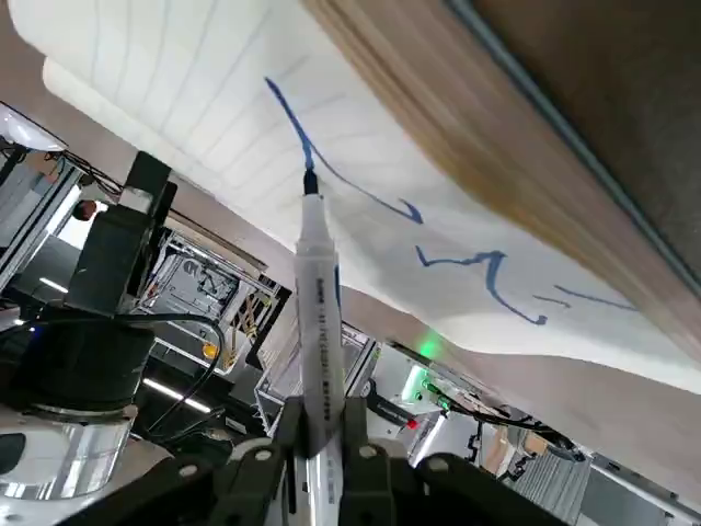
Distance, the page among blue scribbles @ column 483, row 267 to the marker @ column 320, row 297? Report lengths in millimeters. 49 millimeters
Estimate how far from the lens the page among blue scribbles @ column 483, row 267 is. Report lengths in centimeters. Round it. 12 centimeters
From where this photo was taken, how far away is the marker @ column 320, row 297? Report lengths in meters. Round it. 0.13 meters
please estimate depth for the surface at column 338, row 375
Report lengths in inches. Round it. 5 inches
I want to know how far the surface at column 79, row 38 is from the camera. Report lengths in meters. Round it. 0.12 meters
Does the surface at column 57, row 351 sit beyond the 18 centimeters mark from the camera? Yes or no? yes
